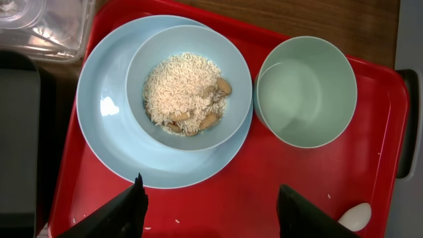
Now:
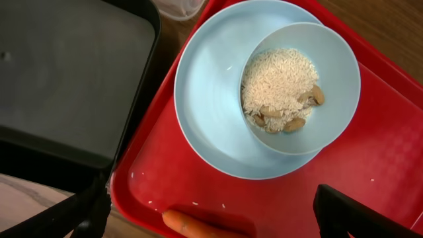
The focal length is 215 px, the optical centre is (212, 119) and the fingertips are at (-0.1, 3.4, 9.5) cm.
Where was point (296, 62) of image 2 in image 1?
[192, 63]
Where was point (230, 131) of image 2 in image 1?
[154, 147]
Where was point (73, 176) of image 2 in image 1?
out of view
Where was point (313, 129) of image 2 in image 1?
[229, 118]
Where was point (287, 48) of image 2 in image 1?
[179, 54]
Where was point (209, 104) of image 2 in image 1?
[126, 129]
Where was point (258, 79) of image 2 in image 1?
[158, 90]
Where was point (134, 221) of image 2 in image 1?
out of view
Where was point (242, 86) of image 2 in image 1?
[145, 101]
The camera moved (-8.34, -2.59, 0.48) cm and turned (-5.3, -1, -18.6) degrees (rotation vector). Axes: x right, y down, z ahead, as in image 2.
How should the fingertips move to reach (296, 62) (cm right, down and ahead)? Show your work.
In image 1: (192, 63)
Lens distortion: small
Without the rotation = (192, 63) rotated by (5.3, 1, 18.6) degrees = (218, 39)
Parallax in x = 218 - 296 = -78 px
Pixels from centre = 218 - 212 = 6 px
Depth = (focal length * move right - pixels from centre * move ahead) / parallax = (215 * (-8.34) - 6 * 0.48) / (-78) = (-1793.1 - 2.88) / (-78) = -1795.98 / (-78) = 23.0 cm
Right of the camera = (x - centre x) * depth / focal length = (296 - 212) * 23.0 / 215 = 9.0 cm
Down from the camera = (y - centre y) * depth / focal length = (62 - 119) * 23.0 / 215 = -6.1 cm
From the fingertips = (right, down, depth) - fingertips = (9.0, -6.1, 23.0) - (-0.1, 3.4, 9.5) = (9.1, -9.5, 13.5) cm
Between the fingers? no
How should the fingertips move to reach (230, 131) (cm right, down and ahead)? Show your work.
In image 1: (154, 147)
Lens distortion: small
Without the rotation = (154, 147) rotated by (5.3, 1, 18.6) degrees = (155, 108)
Parallax in x = 155 - 230 = -75 px
Pixels from centre = 155 - 212 = -57 px
Depth = (focal length * move right - pixels from centre * move ahead) / parallax = (215 * (-8.34) - (-57) * 0.48) / (-75) = (-1793.1 - (-27.36)) / (-75) = -1765.74 / (-75) = 23.5 cm
Right of the camera = (x - centre x) * depth / focal length = (230 - 212) * 23.5 / 215 = 2.0 cm
Down from the camera = (y - centre y) * depth / focal length = (131 - 119) * 23.5 / 215 = 1.3 cm
From the fingertips = (right, down, depth) - fingertips = (2.0, 1.3, 23.5) - (-0.1, 3.4, 9.5) = (2.1, -2.1, 14.0) cm
Between the fingers? no
